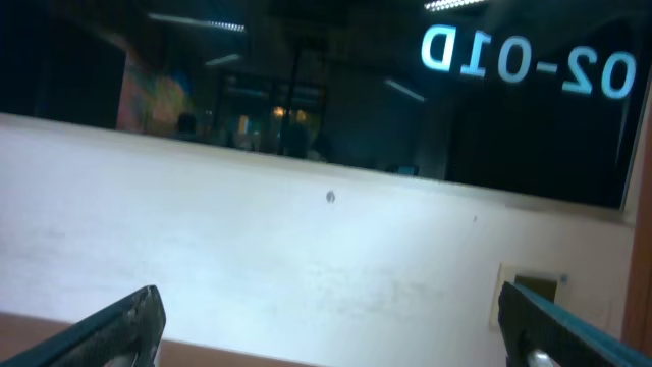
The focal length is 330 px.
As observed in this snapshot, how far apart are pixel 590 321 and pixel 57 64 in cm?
115.6

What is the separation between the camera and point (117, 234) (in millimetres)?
641

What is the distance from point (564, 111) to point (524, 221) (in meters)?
0.239

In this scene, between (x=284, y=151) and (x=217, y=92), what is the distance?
0.179 metres

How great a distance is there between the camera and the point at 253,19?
2.146ft

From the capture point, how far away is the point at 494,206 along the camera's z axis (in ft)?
2.031

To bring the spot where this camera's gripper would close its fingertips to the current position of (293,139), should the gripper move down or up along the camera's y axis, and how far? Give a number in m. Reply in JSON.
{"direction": "up", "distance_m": 0.120}

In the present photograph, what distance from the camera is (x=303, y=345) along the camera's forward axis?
64.0 centimetres

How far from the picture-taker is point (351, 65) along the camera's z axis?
25.73 inches

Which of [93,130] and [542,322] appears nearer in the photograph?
[542,322]

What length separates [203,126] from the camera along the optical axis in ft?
2.157

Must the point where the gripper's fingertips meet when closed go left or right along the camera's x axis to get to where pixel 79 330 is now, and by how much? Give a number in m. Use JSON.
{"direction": "left", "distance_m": 0.048}

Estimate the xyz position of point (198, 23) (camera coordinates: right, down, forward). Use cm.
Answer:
(-24.9, -31.6, 65.5)

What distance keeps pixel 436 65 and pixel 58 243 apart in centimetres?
82.4

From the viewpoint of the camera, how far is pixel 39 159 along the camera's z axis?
0.642 metres

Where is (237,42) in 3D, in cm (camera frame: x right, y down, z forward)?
(-16.9, -27.9, 65.5)

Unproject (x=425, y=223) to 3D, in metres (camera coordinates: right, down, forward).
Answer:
(0.193, 0.078, 0.622)

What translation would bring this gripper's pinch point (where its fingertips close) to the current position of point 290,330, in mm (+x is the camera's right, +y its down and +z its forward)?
(-62, 253, 544)

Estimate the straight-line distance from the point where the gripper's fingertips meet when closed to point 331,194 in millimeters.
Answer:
533

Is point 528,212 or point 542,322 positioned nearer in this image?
point 542,322

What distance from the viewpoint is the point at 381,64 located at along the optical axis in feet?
2.142

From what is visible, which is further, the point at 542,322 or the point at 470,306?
the point at 470,306

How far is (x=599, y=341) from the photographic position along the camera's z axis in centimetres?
6.4

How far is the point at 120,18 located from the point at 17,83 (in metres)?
0.245
